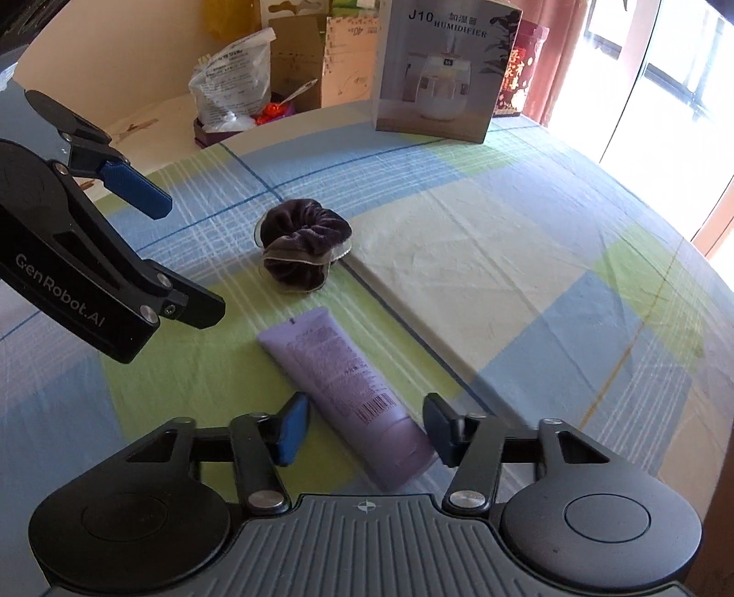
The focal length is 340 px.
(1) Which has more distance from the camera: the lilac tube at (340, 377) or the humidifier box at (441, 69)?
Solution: The humidifier box.
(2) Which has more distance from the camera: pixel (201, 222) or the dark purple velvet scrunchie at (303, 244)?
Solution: Pixel (201, 222).
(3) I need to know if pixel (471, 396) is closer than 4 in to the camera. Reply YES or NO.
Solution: NO
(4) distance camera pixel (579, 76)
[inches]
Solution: Maybe 34.4 in.
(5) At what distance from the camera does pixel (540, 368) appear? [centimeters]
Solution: Estimated at 18.4 cm.
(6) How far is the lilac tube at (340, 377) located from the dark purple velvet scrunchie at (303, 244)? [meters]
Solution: Looks like 0.077 m.
